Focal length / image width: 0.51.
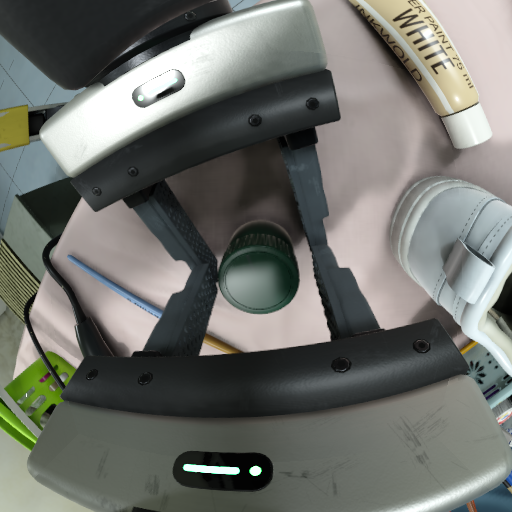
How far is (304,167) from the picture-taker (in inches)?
4.35

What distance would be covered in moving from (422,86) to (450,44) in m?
0.04

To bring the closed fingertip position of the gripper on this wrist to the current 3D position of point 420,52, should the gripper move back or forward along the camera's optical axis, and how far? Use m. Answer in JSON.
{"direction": "back", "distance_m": 0.056}

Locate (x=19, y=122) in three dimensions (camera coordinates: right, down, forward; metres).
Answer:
(-0.368, -0.208, 0.252)

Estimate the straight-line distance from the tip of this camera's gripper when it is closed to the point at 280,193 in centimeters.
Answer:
5.1

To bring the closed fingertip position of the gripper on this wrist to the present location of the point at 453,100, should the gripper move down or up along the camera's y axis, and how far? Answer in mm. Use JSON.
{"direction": "up", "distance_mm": 96}

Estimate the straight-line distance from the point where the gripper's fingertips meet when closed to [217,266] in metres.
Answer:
0.04

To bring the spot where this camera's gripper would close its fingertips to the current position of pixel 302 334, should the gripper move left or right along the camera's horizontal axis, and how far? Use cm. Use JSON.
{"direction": "right", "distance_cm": 3.6}

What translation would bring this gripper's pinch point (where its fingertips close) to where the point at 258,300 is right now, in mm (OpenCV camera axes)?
(-2, 17, -6)

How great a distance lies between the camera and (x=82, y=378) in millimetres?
62

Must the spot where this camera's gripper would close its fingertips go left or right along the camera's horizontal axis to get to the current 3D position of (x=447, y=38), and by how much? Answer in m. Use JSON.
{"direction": "right", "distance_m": 0.108}

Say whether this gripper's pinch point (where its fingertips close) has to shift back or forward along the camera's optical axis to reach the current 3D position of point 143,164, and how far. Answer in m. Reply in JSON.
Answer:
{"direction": "back", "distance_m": 0.063}

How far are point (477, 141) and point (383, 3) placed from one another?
3.94 inches

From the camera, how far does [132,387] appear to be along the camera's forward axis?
5.9cm

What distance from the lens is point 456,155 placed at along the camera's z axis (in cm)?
14.0

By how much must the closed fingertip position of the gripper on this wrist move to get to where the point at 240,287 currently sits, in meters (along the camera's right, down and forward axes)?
(-0.012, 0.010, -0.009)

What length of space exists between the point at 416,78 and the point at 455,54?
3.2cm

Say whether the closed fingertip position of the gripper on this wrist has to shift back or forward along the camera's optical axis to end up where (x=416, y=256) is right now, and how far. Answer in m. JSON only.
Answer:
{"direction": "back", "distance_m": 0.019}

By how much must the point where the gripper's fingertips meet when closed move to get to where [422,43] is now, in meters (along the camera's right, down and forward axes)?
(0.090, -0.127, -0.061)

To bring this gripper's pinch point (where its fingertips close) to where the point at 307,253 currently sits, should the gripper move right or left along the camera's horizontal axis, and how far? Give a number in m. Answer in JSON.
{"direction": "right", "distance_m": 0.032}
